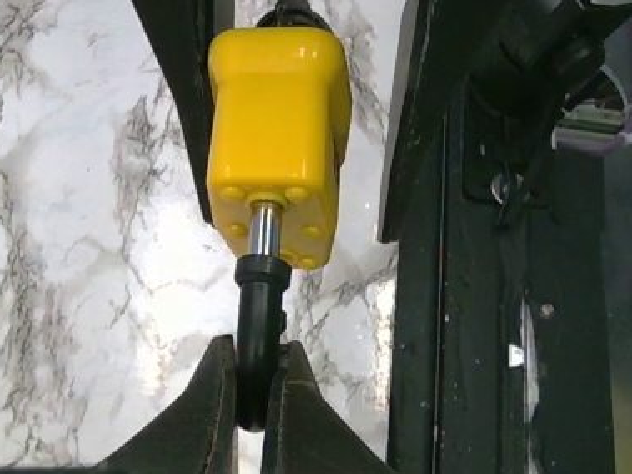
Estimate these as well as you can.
Camera distance of the surface at column 255, row 249, in cm? No need to be exact. Digits only. Answer: 12
Please report the distance between the lens and the surface at column 237, row 124. In cm, please. No need to be exact. Digits only. Answer: 13
What depth does the camera see the surface at column 212, row 20 at, in cm? No need to be exact. Digits only. Answer: 14
how much farther is the surface at column 85, row 391 compared to the surface at column 257, row 406
In cm, please. No need to be exact. Digits only. Answer: 32
Find the distance between the surface at column 557, row 337 and the surface at column 212, row 20. In cm, please. No need to be exact. Digits only. Answer: 41
How far away does the surface at column 557, row 337 sit from the point where this was shot, in cm? No need to be exact. Digits only. Answer: 48
What is the depth value of the surface at column 107, row 189, in cm? No need to be exact. Digits only. Answer: 48
